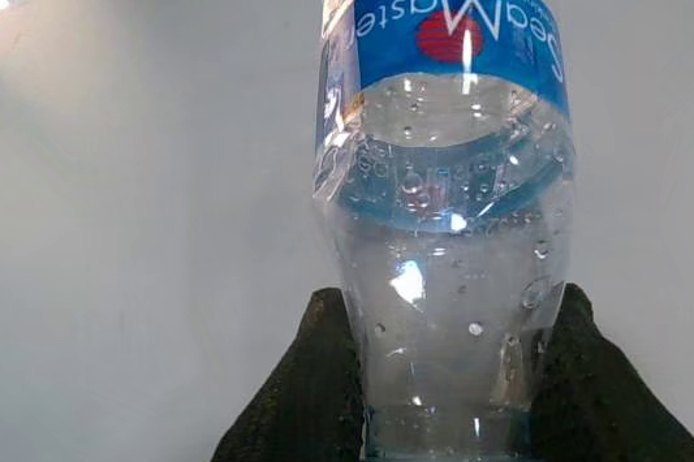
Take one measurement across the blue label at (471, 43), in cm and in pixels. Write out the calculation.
True span ≈ 4.4 cm
Edges: (323, 58), (558, 35)
Span in the image = √((558 − 323)² + (58 − 35)²) = 236 px
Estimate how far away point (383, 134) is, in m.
0.089
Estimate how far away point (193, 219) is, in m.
0.157
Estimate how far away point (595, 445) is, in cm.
6.4
